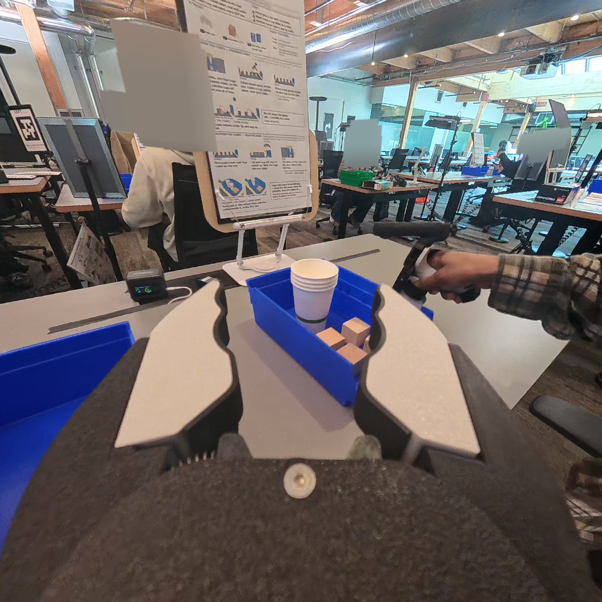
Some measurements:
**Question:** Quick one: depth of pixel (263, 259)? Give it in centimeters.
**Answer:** 84

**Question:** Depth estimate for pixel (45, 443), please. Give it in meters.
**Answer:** 0.32

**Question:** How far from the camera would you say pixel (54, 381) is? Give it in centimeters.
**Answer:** 36

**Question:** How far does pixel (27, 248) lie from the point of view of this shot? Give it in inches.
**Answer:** 92

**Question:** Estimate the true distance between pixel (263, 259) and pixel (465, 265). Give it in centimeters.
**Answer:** 59

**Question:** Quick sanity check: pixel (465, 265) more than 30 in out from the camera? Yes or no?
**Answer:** No.

